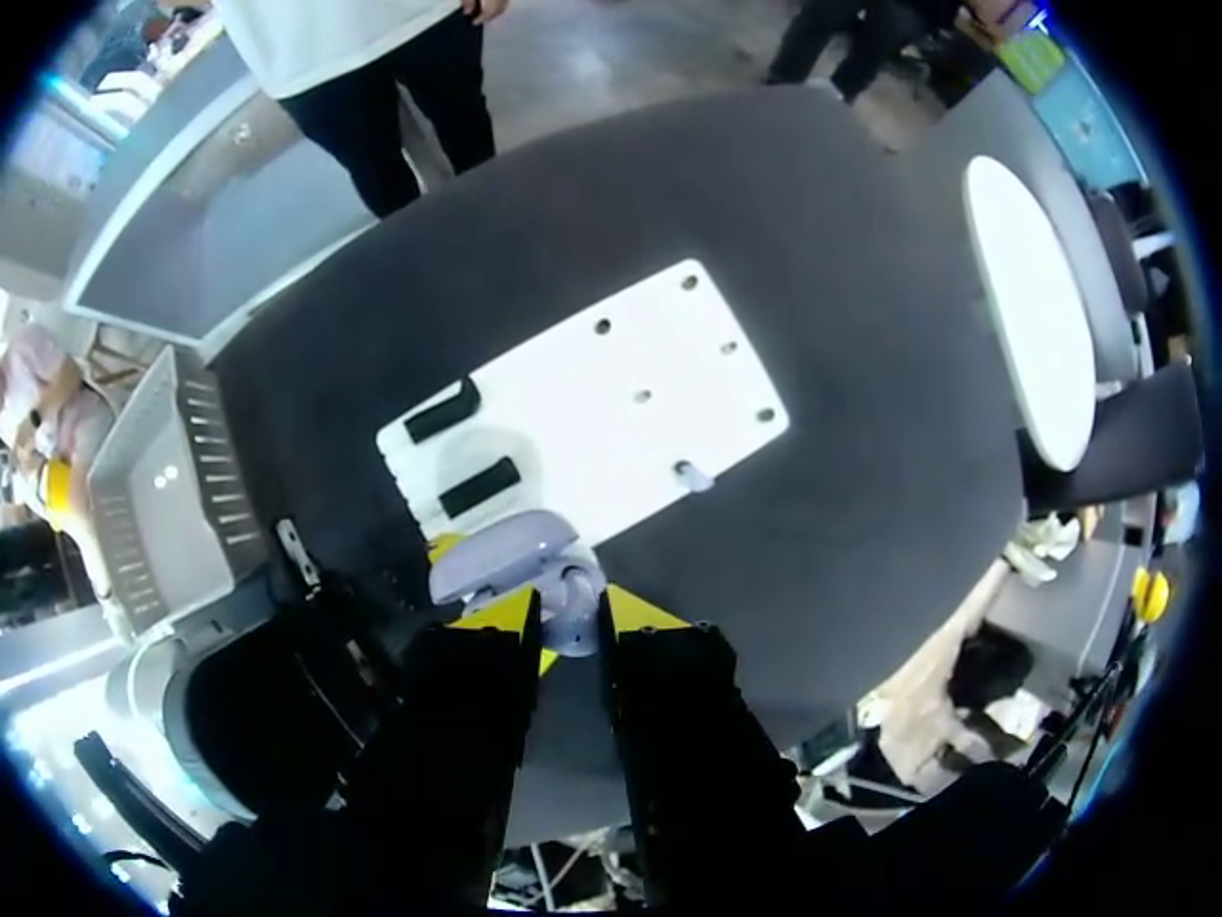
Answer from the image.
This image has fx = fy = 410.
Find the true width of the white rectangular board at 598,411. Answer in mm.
158
